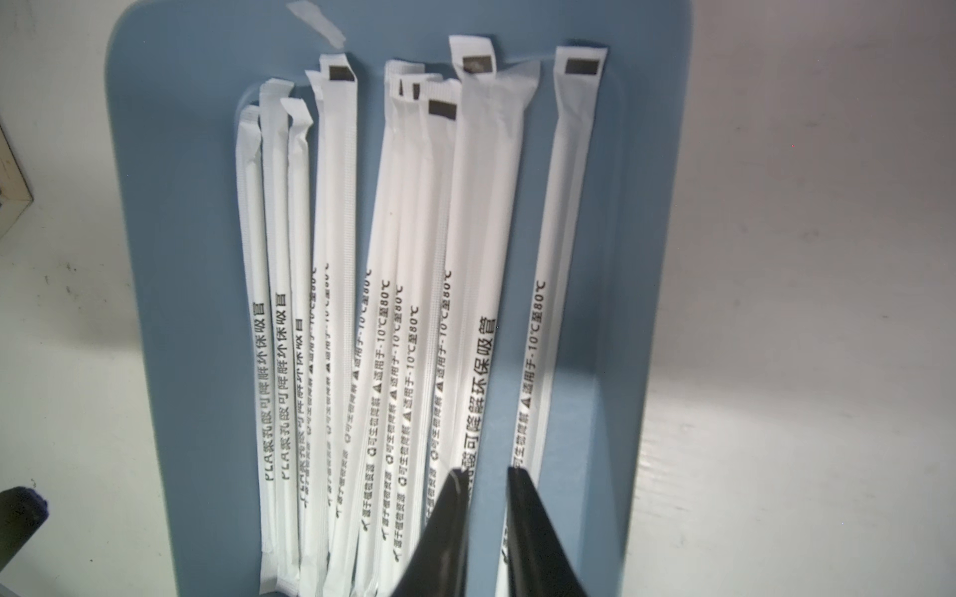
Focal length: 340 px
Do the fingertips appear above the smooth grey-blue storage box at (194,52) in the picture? No
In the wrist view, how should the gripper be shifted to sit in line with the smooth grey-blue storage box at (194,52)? Left by 10.5 cm / up by 10.8 cm
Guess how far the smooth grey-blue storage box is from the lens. 12.3 cm
